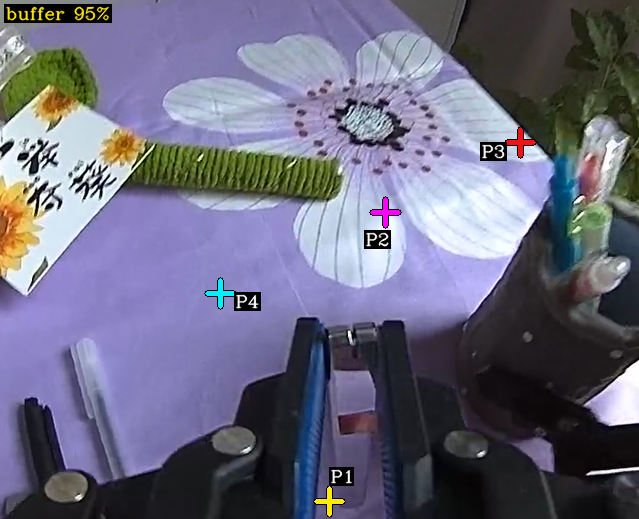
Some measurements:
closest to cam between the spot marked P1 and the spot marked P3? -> The spot marked P1
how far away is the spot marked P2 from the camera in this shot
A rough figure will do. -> 12 inches
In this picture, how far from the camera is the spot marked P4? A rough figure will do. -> 11 inches
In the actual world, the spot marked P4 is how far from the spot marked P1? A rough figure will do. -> 5 inches
